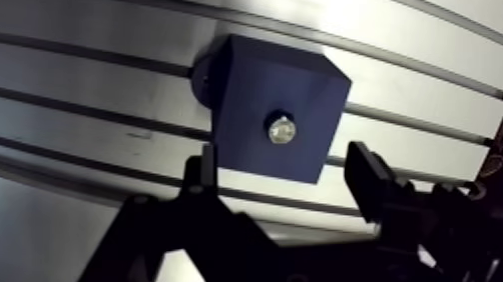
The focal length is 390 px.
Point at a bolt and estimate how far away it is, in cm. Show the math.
Pixel: (282, 131)
Edges: (271, 141), (292, 121)
Size in the image = sqrt((292 - 271)**2 + (141 - 121)**2) = 29 px
True size ~ 1.7 cm
Depth = focal length * true size / size in the image = 390 * 1.7 / 29 = 22.9 cm
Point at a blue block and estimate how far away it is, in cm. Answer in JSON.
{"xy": [280, 109], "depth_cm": 22.9}
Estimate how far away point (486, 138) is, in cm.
32.0
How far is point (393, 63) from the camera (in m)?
0.29
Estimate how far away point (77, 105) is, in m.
0.31
